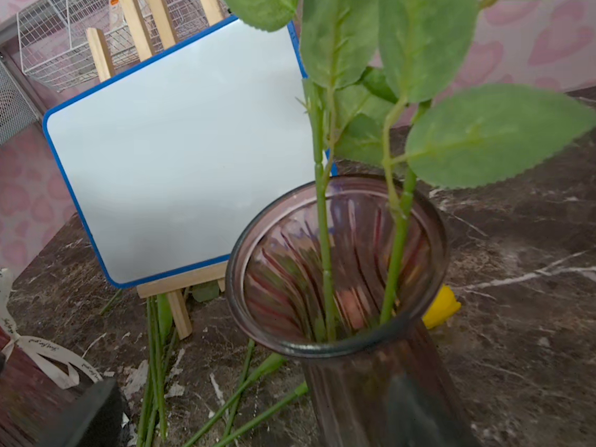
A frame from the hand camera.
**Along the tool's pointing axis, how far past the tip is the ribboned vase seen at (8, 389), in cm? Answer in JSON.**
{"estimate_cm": 13.0}

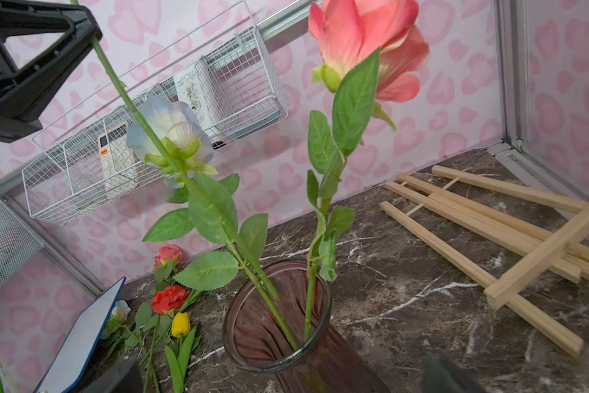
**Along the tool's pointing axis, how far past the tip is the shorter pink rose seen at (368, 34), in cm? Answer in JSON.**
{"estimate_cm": 13.2}

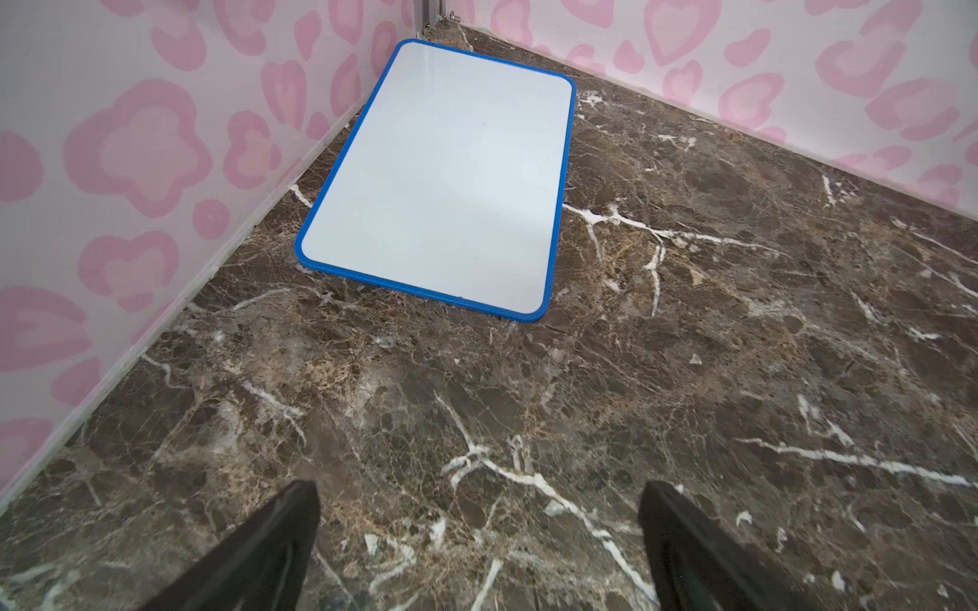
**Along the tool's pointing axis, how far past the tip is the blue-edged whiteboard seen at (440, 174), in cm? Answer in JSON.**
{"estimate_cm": 27.7}

